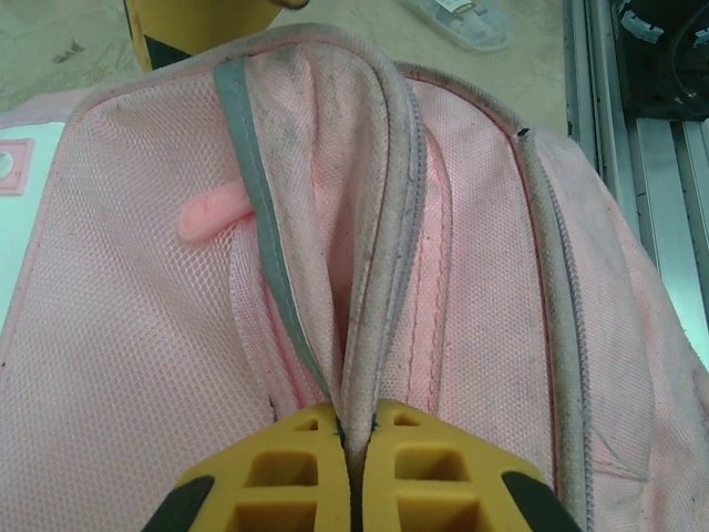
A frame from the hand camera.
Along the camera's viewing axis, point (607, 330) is 10.6 centimeters out.
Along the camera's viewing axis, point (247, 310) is 10.4 centimeters out.
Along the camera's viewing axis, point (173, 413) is 10.8 centimeters out.
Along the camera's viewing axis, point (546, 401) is 9.3 centimeters out.
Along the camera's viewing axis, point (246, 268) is 10.6 centimeters out.
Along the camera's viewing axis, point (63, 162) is 14.1 centimeters out.
